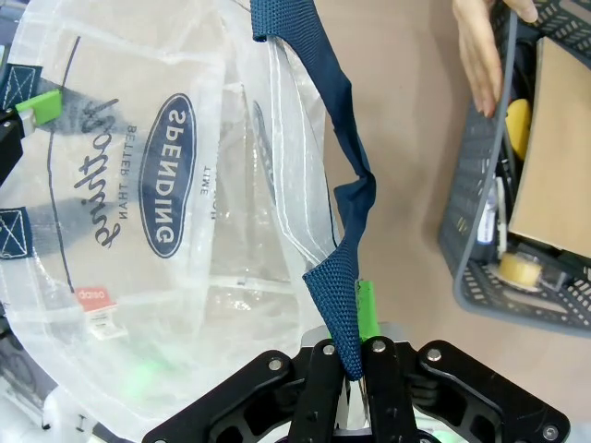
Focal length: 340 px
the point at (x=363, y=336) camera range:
11.4cm
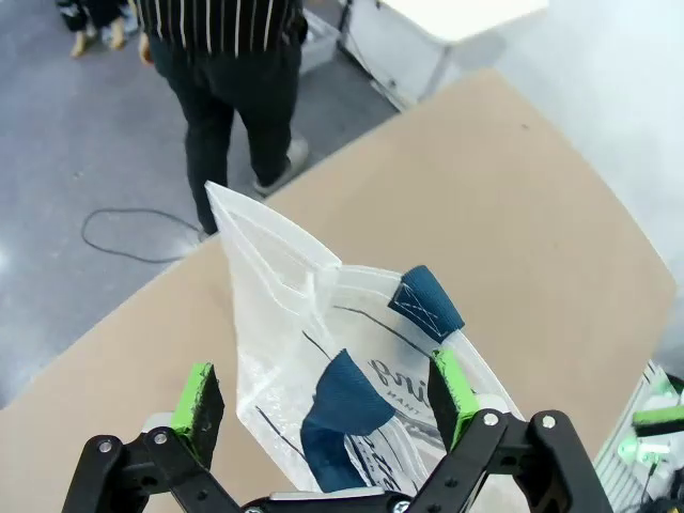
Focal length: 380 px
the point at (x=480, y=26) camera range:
65.5cm
